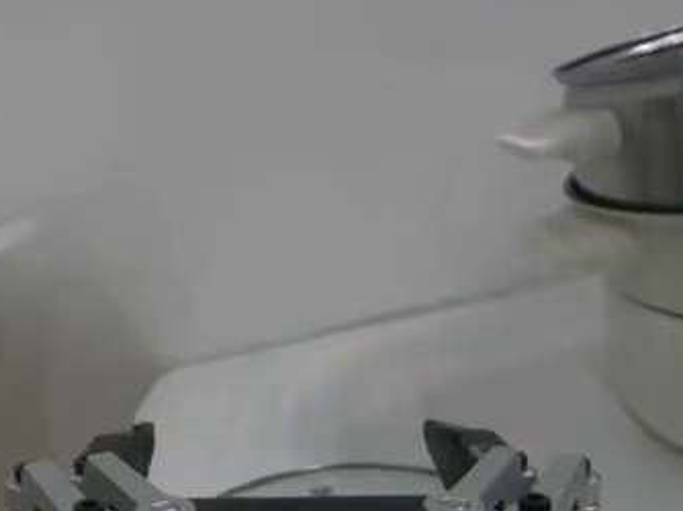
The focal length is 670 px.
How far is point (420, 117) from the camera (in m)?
0.660
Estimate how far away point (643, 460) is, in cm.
37.7
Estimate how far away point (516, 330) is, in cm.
59.7
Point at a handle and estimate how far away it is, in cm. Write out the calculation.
Position in the image: (569, 135)
Edge pixels: (502, 136), (620, 136)
Size in the image = 620 - 502 = 118 px
Real size ≈ 6.3 cm
Depth = focal length * real size / size in the image = 670 * 6.3 / 118 = 35.8 cm
